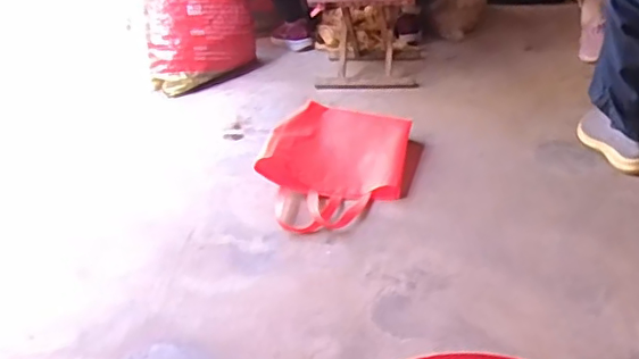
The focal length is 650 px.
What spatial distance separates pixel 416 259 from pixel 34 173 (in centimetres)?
99.2

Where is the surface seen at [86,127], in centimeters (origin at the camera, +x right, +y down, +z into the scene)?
(-67.6, -15.0, 187.7)

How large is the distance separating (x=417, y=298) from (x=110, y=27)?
1369mm

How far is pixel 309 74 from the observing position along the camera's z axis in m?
2.067

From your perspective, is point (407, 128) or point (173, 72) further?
point (173, 72)

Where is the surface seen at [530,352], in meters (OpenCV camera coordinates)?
(0.335, 0.276, 1.027)

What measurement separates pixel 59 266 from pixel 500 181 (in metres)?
0.962

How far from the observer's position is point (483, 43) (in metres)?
2.204

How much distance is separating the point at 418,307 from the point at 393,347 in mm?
106

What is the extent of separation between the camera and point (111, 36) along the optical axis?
2.004 meters

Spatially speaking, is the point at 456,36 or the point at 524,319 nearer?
the point at 524,319

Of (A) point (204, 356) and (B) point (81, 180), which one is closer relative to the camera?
(A) point (204, 356)

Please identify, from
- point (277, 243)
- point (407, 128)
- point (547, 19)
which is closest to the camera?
point (277, 243)

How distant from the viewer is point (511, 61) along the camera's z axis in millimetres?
2053

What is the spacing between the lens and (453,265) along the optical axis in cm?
122.5

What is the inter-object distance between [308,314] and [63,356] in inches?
17.12

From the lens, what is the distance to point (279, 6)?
2.241m

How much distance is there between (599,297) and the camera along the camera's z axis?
111.4cm

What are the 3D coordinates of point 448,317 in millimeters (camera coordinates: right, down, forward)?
(221, 237, 1108)

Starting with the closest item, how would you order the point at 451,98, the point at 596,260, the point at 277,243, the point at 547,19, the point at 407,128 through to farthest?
the point at 596,260, the point at 277,243, the point at 407,128, the point at 451,98, the point at 547,19

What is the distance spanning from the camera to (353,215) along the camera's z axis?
139.5cm

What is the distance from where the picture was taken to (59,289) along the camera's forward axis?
1.286 metres

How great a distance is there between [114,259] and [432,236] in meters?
0.663
